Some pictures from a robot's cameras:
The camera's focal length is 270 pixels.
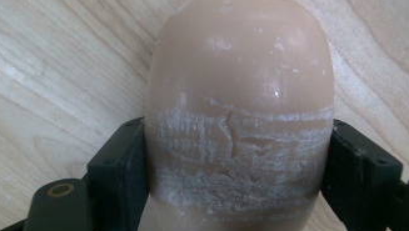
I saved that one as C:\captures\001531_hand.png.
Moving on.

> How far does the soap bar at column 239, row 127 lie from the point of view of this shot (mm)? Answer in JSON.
{"result_mm": 66}
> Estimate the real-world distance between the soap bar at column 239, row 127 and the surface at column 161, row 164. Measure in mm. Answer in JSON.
{"result_mm": 26}
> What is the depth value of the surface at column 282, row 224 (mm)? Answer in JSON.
{"result_mm": 76}
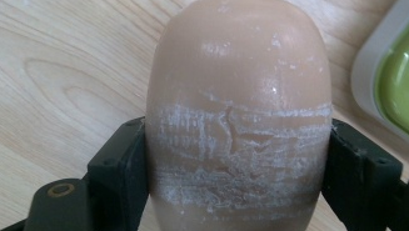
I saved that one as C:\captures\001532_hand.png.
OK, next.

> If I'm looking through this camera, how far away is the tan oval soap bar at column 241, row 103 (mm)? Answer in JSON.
{"result_mm": 66}
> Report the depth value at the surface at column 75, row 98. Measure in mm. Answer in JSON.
{"result_mm": 142}
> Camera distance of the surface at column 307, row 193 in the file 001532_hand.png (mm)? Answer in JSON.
{"result_mm": 77}
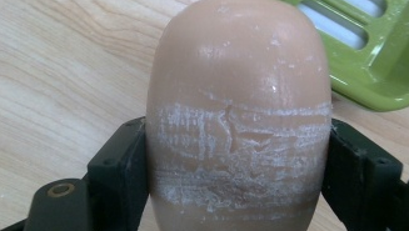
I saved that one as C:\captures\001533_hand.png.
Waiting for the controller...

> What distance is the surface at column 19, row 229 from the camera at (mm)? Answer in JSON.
{"result_mm": 65}
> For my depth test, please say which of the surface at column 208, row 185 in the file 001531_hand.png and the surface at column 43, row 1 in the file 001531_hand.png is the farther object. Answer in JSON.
{"result": "surface at column 43, row 1 in the file 001531_hand.png"}
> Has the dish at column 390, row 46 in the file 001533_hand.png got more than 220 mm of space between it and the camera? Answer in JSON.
{"result": false}
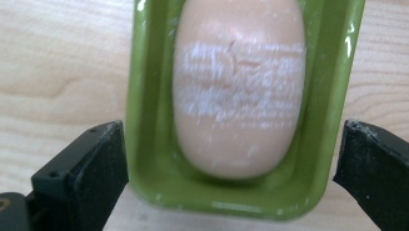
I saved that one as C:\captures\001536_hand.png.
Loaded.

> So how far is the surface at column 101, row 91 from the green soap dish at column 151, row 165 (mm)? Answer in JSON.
{"result_mm": 56}
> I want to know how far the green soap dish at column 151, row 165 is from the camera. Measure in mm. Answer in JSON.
{"result_mm": 127}
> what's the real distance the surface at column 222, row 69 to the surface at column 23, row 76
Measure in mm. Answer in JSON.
{"result_mm": 117}
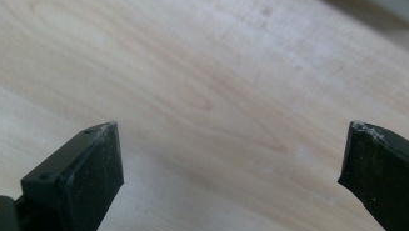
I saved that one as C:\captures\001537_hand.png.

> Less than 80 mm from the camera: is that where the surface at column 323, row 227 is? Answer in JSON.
{"result": false}
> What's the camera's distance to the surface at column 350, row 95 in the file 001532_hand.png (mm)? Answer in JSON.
{"result_mm": 139}
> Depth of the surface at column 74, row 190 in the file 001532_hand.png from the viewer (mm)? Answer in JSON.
{"result_mm": 66}
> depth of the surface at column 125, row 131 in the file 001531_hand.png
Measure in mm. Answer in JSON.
{"result_mm": 80}
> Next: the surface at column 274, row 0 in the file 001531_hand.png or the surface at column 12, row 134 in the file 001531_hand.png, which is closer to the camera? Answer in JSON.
{"result": "surface at column 274, row 0 in the file 001531_hand.png"}
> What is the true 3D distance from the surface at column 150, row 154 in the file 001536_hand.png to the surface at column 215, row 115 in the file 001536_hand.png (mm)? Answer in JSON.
{"result_mm": 37}
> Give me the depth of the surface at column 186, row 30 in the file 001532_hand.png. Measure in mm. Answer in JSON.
{"result_mm": 70}
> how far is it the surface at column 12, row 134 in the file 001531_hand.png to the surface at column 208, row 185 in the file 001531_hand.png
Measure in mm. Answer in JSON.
{"result_mm": 83}
